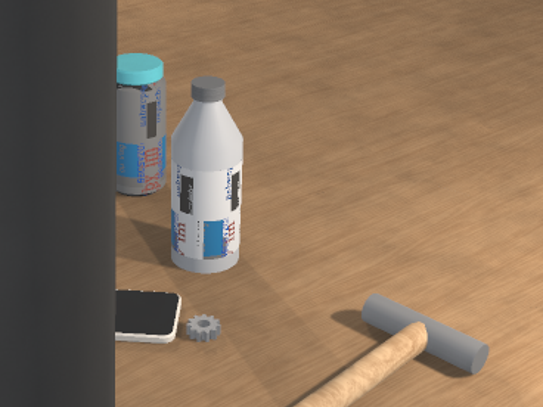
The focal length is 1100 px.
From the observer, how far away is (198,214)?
0.994m

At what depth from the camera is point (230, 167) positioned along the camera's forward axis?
982 millimetres

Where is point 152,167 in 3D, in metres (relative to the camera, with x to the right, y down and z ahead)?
(-0.123, -0.038, 1.137)

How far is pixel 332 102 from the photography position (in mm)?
1405

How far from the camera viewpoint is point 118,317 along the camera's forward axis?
936 millimetres

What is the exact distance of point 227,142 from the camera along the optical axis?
0.973 m

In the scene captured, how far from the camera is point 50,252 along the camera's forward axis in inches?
10.70

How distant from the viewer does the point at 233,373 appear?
2.912 feet

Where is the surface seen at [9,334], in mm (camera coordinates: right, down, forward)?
(-66, 33, 274)

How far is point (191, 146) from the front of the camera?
96.8 centimetres
